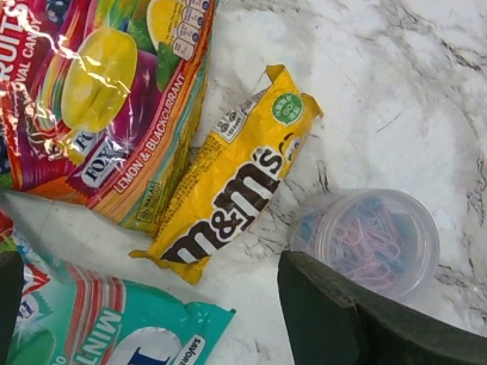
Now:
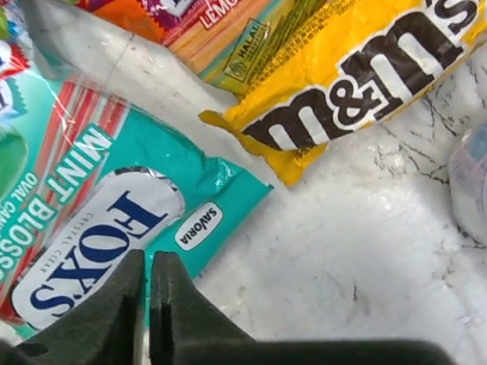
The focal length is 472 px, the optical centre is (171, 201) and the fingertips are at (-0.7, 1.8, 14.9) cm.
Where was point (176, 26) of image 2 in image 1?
[96, 194]
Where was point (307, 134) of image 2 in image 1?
[202, 249]
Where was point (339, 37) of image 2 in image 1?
[208, 186]
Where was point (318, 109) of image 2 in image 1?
[206, 232]
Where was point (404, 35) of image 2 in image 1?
[245, 177]
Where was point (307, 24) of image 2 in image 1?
[186, 179]
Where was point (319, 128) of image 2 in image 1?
[209, 244]
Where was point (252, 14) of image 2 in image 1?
[148, 178]
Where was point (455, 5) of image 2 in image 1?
[270, 159]
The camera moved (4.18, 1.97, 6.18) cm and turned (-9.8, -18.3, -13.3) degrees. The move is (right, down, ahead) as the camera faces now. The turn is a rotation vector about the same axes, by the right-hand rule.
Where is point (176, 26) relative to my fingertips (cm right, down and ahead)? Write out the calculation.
In image 1: (96, 194)
Lens distortion: small
Corrected for the turn = (96, 194) rotated by (9.8, 18.3, 13.3) degrees = (260, 112)
Parallax in y = 112 - 26 = 86 px
Pixels from centre = 112 - 201 = -89 px
Depth = (focal length * move down - pixels from centre * move ahead) / parallax = (472 * 1.97 - (-89) * 6.18) / 86 = (929.84 - (-550.02)) / 86 = 1479.86 / 86 = 17.2 cm
Right of the camera = (x - centre x) * depth / focal length = (176 - 171) * 17.2 / 472 = 0.2 cm
Down from the camera = (y - centre y) * depth / focal length = (26 - 201) * 17.2 / 472 = -6.4 cm
Offset = (right, down, depth) - fingertips = (0.2, -6.4, 17.2) - (-0.7, 1.8, 14.9) = (0.9, -8.2, 2.3) cm
Between the fingers? no
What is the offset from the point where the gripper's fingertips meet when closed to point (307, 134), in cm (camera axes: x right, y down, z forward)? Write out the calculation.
In image 1: (202, 249)
Lens distortion: small
Corrected for the turn = (202, 249) rotated by (9.8, 18.3, 13.3) degrees = (357, 193)
Parallax in y = 193 - 134 = 59 px
Pixels from centre = 193 - 201 = -8 px
Depth = (focal length * move down - pixels from centre * move ahead) / parallax = (472 * 1.97 - (-8) * 6.18) / 59 = (929.84 - (-49.44)) / 59 = 979.28 / 59 = 16.6 cm
Right of the camera = (x - centre x) * depth / focal length = (307 - 171) * 16.6 / 472 = 4.8 cm
Down from the camera = (y - centre y) * depth / focal length = (134 - 201) * 16.6 / 472 = -2.4 cm
Offset = (right, down, depth) - fingertips = (4.8, -2.4, 16.6) - (-0.7, 1.8, 14.9) = (5.5, -4.2, 1.7) cm
Between the fingers? no
